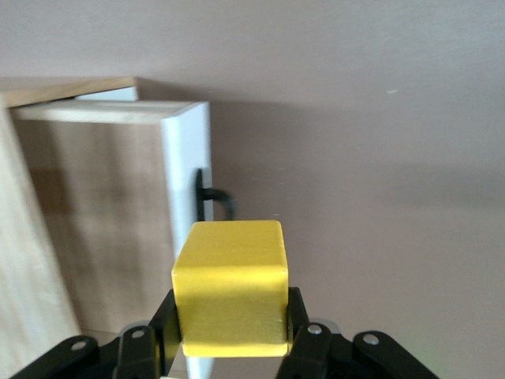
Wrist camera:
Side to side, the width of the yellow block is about 5.1 centimeters.
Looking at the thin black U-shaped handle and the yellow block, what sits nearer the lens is the yellow block.
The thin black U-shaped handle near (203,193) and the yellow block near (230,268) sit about 15.0 centimeters from each other.
